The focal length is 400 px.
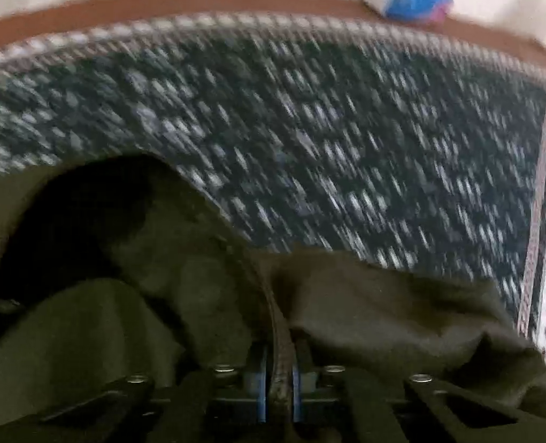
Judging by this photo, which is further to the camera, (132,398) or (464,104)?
(464,104)

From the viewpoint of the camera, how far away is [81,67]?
31.8 cm

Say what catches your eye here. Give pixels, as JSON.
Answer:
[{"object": "dark olive garment", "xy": [393, 314]}]

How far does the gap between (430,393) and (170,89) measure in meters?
0.31

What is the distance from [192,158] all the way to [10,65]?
0.22 meters

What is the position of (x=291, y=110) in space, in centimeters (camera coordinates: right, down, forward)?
(1.6, -9.6, 33.9)

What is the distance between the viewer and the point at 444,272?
29.5 cm

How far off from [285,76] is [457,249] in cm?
21.9

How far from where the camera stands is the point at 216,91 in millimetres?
332

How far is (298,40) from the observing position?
1.303ft

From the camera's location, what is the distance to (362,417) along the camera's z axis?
0.07 m

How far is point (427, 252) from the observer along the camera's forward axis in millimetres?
300

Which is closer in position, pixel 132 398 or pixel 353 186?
pixel 132 398

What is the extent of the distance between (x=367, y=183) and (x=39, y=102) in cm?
28.6

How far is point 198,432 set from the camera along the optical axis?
0.07 m

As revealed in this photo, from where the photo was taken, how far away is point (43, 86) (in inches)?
11.80

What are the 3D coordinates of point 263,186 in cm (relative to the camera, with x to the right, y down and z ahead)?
(-0.7, -2.5, 29.3)

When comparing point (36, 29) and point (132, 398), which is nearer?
point (132, 398)
